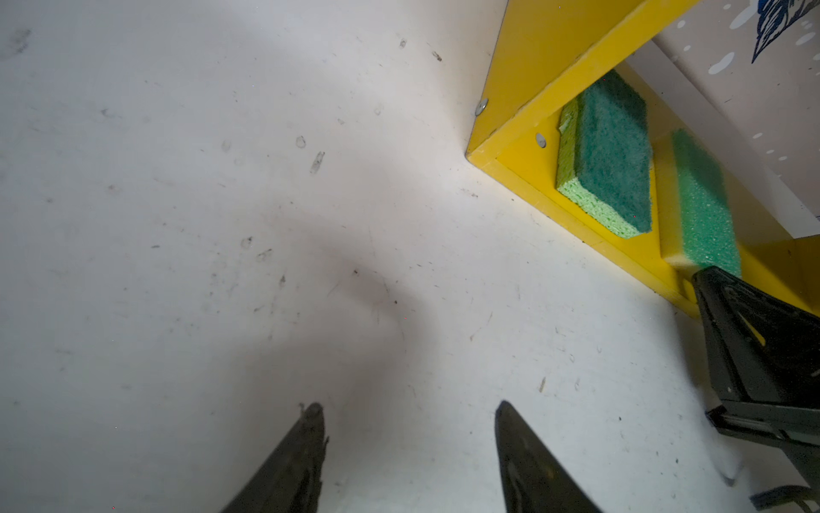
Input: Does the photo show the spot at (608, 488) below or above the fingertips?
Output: Below.
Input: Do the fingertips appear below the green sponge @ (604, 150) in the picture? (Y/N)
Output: Y.
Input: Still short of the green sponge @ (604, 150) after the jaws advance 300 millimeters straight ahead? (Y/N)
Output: N.
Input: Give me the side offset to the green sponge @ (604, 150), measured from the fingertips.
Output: 124 millimeters right.
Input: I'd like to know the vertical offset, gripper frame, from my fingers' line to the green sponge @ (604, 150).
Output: 59 millimeters up.
